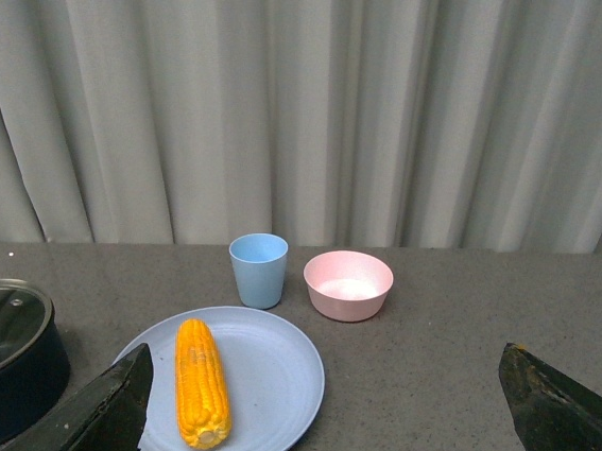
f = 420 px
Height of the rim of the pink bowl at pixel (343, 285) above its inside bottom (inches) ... 1.7 inches
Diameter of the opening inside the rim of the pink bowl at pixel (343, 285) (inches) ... 4.3 inches
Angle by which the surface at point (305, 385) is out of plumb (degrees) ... 57°
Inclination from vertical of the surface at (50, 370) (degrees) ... 4°
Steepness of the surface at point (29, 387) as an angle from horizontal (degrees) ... 85°
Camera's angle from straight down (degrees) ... 64°
